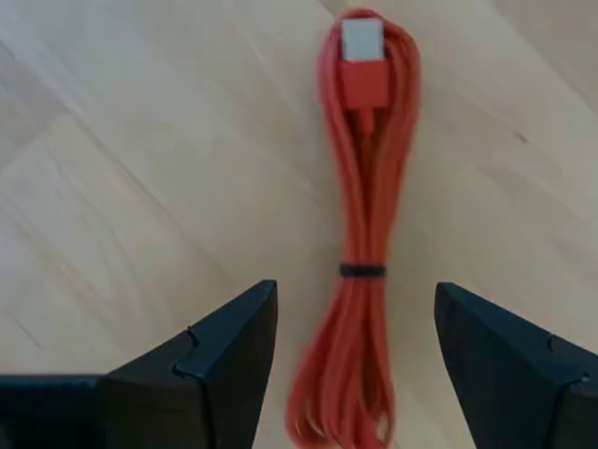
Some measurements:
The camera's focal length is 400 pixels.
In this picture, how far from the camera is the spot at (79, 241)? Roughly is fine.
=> 149mm
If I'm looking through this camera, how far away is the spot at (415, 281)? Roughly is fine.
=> 147mm
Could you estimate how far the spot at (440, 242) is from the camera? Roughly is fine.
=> 147mm
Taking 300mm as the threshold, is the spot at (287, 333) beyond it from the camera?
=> No
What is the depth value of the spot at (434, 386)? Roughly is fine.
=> 146mm
